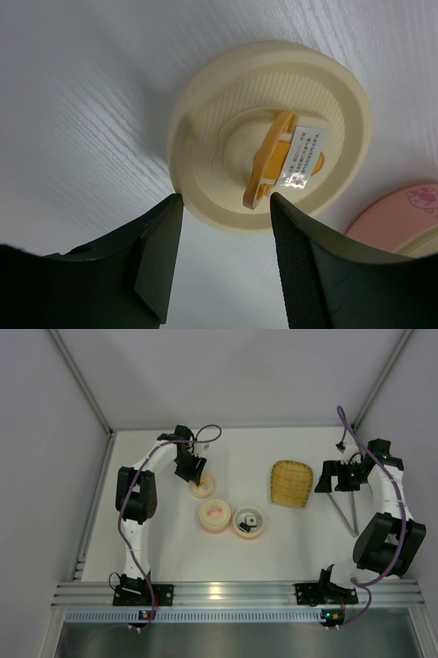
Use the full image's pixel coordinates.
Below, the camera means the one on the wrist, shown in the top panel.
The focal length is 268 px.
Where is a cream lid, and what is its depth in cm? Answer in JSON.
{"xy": [205, 130], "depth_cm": 13.5}
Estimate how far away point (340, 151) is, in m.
0.16
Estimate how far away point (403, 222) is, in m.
0.18
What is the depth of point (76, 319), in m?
0.05
